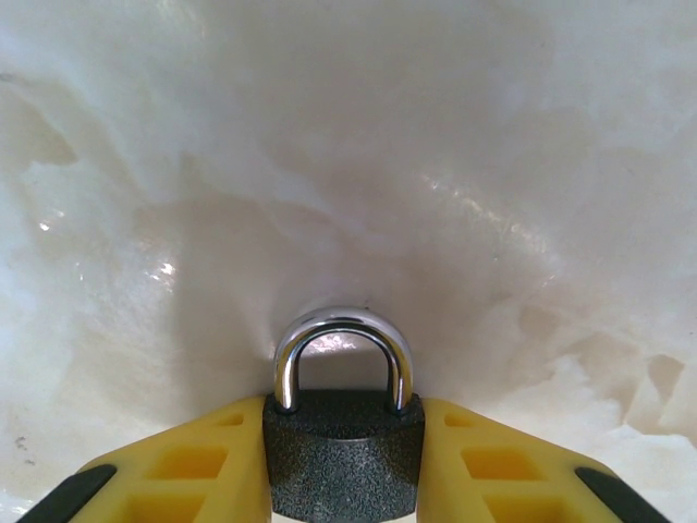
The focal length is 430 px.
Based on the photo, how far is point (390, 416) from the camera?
8.5 cm

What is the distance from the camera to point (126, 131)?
6.6cm

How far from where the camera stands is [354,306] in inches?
3.27

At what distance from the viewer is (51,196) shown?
70 mm

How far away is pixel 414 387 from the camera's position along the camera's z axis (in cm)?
9.3

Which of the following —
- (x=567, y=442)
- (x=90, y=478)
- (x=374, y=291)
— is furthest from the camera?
(x=567, y=442)

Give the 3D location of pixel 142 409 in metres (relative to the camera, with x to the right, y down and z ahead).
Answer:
(-0.042, 0.031, 0.090)

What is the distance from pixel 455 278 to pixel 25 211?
0.076 m

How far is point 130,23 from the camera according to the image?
0.060m

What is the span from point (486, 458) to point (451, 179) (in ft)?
0.157

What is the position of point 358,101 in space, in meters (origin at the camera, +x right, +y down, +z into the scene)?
(0.003, -0.026, 0.067)

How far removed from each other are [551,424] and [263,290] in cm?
7.6

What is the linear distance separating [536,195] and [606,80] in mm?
21

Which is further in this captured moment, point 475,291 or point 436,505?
point 475,291

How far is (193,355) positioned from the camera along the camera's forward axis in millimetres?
85

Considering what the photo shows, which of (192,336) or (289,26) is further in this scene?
(192,336)

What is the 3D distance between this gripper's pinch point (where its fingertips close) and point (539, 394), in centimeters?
4.5

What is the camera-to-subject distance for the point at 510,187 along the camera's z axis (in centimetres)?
7.5

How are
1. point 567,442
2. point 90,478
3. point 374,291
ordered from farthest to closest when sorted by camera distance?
1. point 567,442
2. point 374,291
3. point 90,478

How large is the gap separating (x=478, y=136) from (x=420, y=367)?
48 mm

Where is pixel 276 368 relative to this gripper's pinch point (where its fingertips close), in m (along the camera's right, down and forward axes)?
(-0.014, -0.014, -0.010)

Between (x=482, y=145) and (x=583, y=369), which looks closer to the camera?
(x=482, y=145)

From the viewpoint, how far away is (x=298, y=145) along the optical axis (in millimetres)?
69

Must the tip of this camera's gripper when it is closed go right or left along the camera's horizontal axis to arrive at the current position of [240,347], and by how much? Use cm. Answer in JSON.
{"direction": "left", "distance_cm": 2.1}

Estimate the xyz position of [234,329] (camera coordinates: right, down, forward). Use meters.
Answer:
(-0.021, 0.013, 0.083)

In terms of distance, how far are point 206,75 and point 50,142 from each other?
0.088 feet
